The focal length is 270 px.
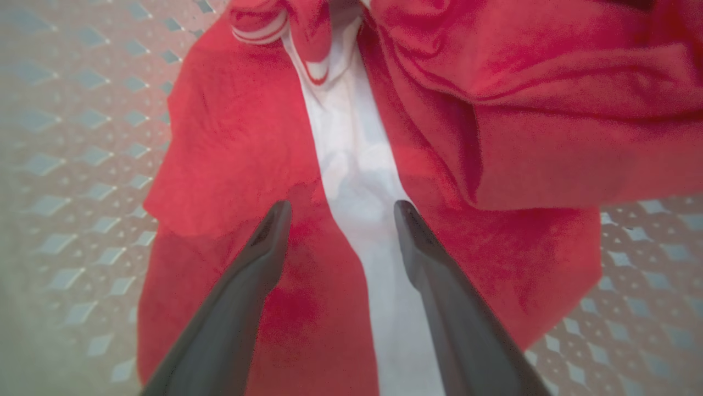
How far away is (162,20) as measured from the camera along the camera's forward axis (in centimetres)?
11.4

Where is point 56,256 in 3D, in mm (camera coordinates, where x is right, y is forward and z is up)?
(-102, 86, -23)

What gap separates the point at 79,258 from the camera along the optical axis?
9.4 cm

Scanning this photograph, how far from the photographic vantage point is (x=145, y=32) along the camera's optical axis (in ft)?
0.357

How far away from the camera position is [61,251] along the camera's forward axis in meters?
0.088

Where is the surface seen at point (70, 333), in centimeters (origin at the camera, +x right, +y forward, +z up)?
(-9.5, 8.4, -4.9)

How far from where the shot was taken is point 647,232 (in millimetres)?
88

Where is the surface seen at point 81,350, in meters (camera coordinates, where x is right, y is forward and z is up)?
(-0.092, 0.085, -0.055)

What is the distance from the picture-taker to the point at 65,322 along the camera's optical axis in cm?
8.4

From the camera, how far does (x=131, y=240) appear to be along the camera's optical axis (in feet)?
0.364

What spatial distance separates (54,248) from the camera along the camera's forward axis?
8.6 centimetres

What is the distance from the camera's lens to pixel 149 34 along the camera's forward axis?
0.362ft
